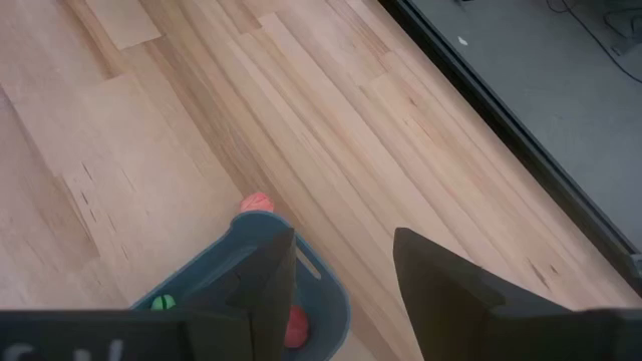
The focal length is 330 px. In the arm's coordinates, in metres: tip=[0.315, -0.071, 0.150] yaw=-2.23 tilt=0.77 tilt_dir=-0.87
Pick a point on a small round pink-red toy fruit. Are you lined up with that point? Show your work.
Small round pink-red toy fruit: pixel (297, 331)
Where the gripper would land if it went straight down: (290, 282)
Error right in the picture ≈ 0.003 m
Error up in the picture ≈ -0.035 m
Picture right, in the arm's axes = (cos(yaw), sin(yaw)) = (cos(-2.23), sin(-2.23)) = (-0.612, -0.790)
Picture up, in the arm's axes = (-sin(yaw), cos(yaw)) = (0.790, -0.612)
Move = error right × picture right + error up × picture up = 0.003 × (-0.612, -0.790) + (-0.035) × (0.790, -0.612) = (-0.029, 0.019) m
New position = tip + move = (0.315, -0.071) + (-0.029, 0.019) = (0.286, -0.052) m
Length of the move = √((-0.029)² + 0.019²) = 0.035 m
Lined up (within 0.02 m)? 0.035 ≥ 0.02, so no
